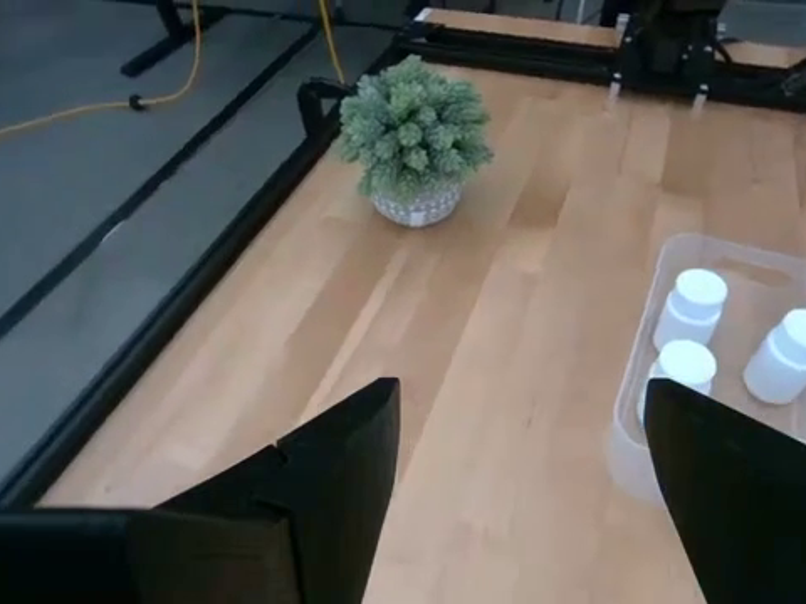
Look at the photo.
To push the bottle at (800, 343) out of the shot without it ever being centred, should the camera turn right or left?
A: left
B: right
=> A
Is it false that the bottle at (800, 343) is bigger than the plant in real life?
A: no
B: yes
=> B
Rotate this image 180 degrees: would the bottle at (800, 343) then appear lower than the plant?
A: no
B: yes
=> A
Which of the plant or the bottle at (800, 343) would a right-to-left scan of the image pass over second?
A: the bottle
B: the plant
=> B
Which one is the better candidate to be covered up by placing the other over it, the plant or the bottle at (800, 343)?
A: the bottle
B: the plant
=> A
